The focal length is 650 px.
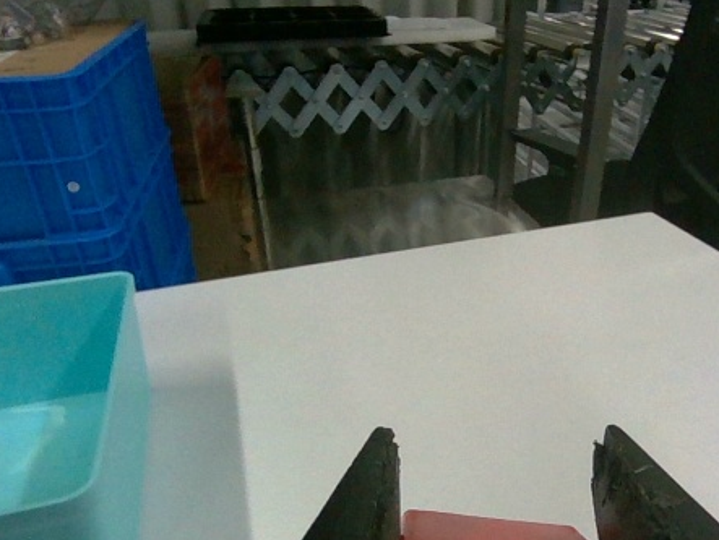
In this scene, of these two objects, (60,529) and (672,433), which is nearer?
(60,529)

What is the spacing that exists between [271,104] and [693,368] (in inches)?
49.72

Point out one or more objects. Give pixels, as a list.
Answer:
- white table [551,342]

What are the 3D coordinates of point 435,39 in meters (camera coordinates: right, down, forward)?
(0.206, -0.613, 1.784)

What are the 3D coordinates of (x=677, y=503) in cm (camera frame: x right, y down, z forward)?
(3.9, 2.9, 7.5)

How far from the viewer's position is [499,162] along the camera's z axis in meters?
1.537

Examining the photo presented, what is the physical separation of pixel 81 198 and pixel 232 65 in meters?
1.003

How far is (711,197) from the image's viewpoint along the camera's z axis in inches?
50.73

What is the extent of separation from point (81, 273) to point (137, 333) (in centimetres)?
28.3

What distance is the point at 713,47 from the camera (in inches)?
44.36

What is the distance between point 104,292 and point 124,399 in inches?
4.70

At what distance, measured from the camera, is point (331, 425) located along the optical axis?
0.495 meters

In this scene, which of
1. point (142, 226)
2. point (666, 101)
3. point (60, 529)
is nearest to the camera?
point (60, 529)

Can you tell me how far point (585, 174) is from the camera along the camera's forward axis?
116.2 cm

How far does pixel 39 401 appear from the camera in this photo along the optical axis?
527mm

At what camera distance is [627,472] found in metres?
0.084

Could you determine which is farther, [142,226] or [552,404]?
[142,226]

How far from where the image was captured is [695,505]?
0.076 m
